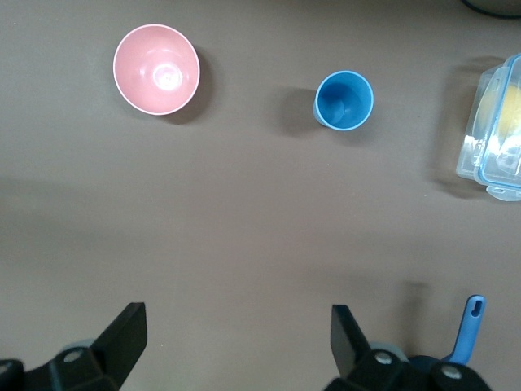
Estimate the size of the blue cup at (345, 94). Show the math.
Physical size ≈ 9.6 cm
Edge pixels: (338, 130), (350, 71)
Size in the image = √((350 - 338)² + (130 - 71)²) = 60 px
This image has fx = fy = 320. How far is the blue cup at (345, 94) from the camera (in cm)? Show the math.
Distance = focal length · physical size / size in the image = 320 · 9.6 / 60 = 51.2 cm
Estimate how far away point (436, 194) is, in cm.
57.3
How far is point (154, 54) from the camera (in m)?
0.518
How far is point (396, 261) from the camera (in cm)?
59.2
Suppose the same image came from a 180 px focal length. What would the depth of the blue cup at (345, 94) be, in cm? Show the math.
Distance = focal length · physical size / size in the image = 180 · 9.6 / 60 = 28.8 cm
